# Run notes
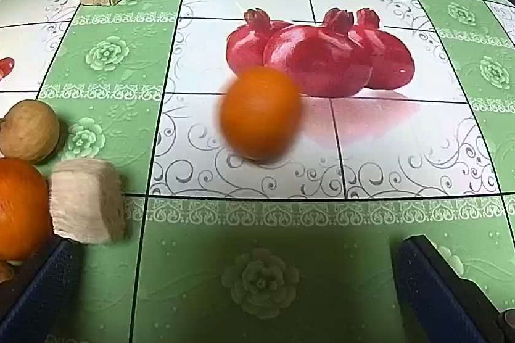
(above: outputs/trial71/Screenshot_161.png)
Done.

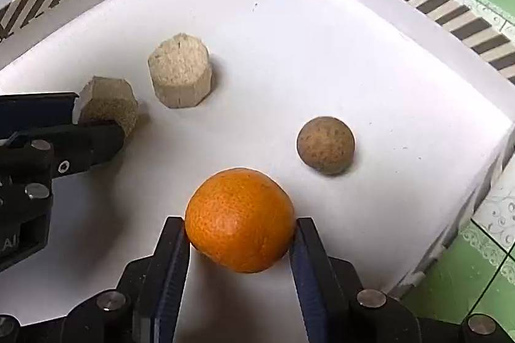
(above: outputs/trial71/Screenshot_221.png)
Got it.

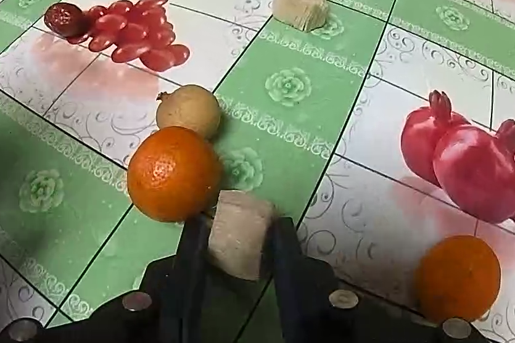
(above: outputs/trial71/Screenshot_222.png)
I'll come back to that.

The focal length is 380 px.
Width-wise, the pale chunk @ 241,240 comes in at 17 mm.
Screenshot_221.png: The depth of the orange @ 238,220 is 104 mm.
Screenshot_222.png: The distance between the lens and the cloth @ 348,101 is 163 mm.
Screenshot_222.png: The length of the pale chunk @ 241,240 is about 26 mm.
